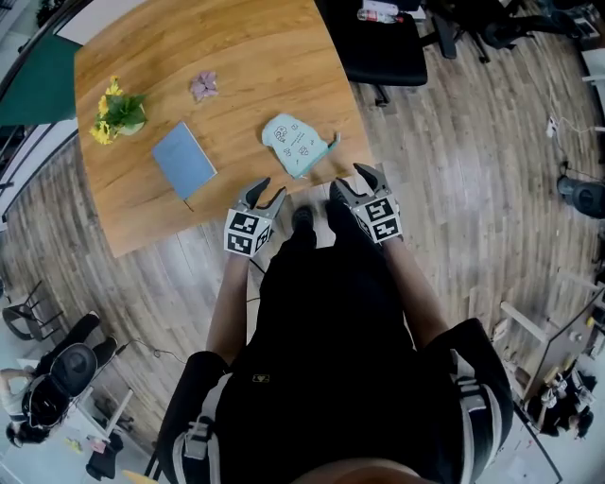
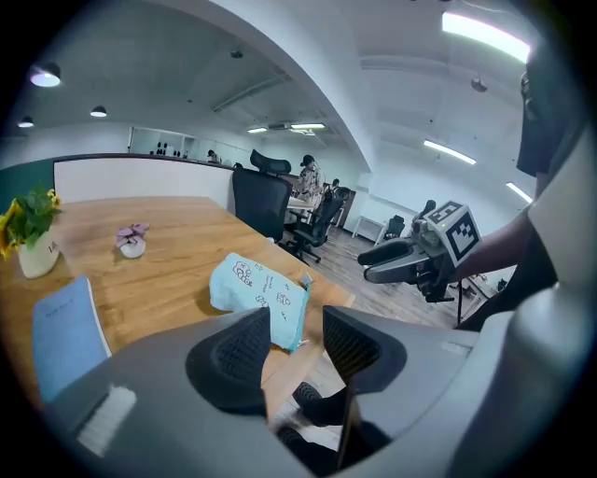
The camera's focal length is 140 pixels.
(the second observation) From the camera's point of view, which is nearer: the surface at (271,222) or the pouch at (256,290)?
the pouch at (256,290)
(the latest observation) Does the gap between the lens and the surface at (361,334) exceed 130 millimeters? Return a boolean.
false
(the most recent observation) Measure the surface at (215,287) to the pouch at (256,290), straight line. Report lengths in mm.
66 millimeters
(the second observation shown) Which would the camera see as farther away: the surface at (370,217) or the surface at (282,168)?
the surface at (370,217)
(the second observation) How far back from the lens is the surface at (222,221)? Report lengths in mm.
550 millimeters
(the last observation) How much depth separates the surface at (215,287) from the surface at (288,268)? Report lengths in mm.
207 millimeters
